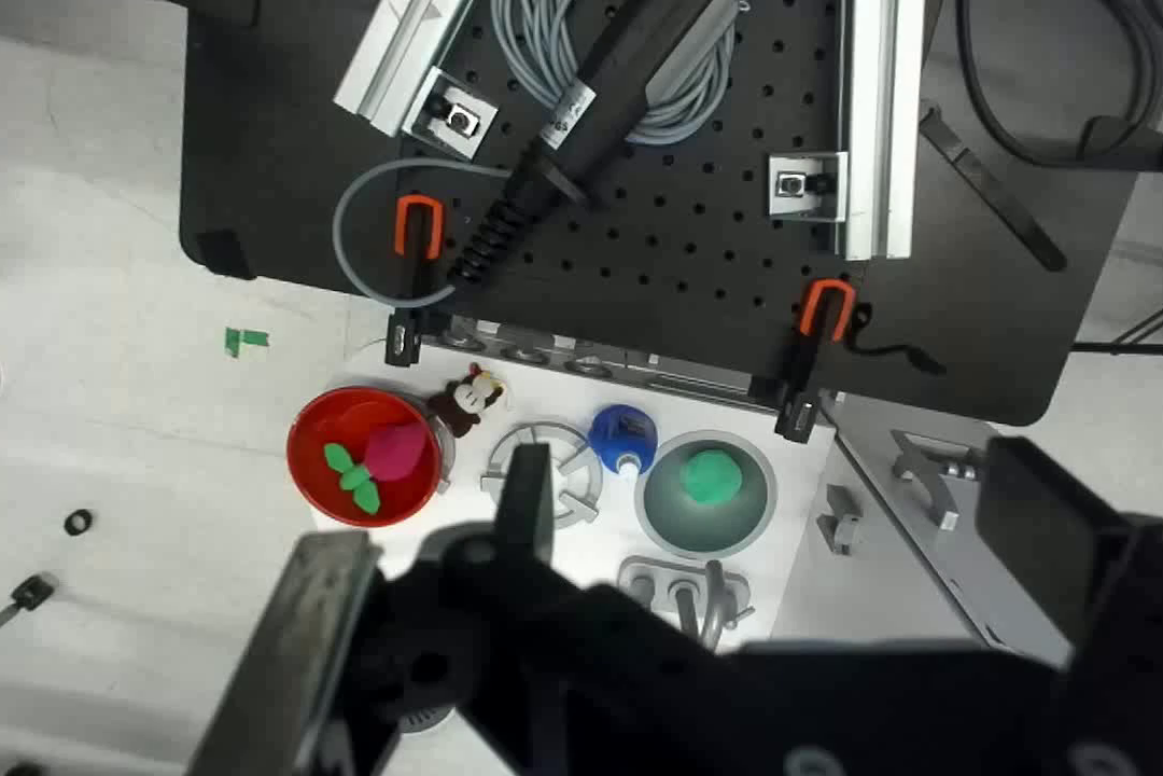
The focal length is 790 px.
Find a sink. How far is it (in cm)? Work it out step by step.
Location: (709, 538)
Endpoints: (671, 552), (745, 440)
Apparent span = sqrt((745 - 671)**2 + (552 - 440)**2) = 134 px
Physical span ~ 16.2 cm
Distance from the camera = focal length * physical span / apparent span = 790 * 16.2 / 134 = 95.5 cm
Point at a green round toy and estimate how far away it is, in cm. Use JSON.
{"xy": [713, 476], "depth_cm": 92.2}
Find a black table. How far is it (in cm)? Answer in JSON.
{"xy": [638, 259], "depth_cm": 51.0}
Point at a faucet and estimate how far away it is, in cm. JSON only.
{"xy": [715, 600], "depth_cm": 93.6}
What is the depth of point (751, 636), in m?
0.981
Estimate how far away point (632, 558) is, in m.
0.953
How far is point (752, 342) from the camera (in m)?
0.530
